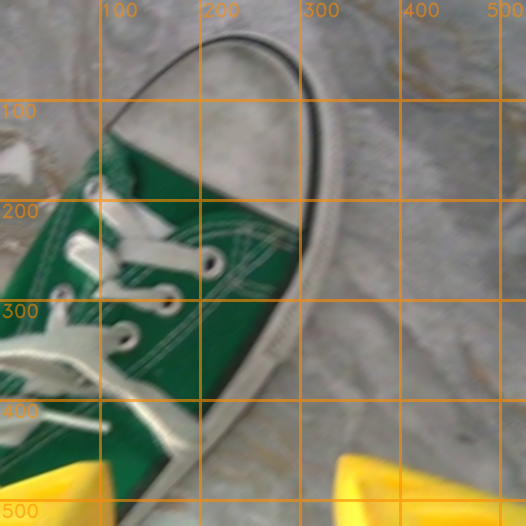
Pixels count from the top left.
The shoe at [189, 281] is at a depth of sixteen centimetres.
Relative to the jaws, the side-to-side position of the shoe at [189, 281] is one centimetre to the left.
